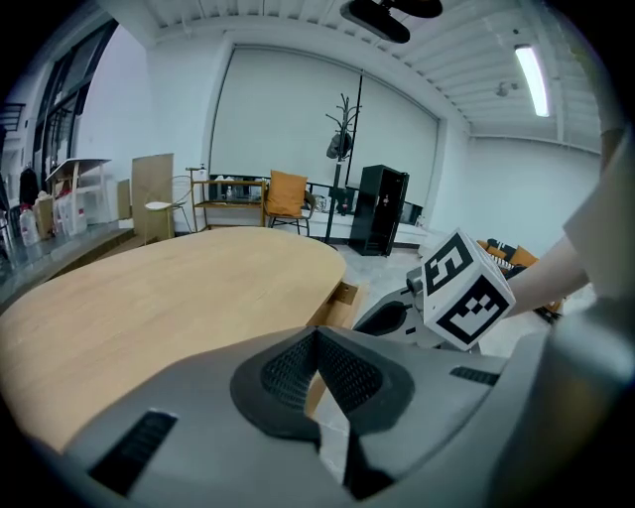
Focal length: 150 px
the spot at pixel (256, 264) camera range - 31.6 centimetres
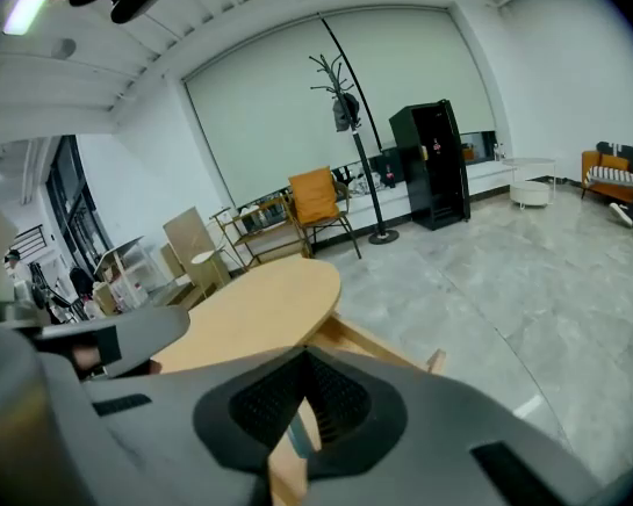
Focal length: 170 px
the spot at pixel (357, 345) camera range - 38.3 centimetres
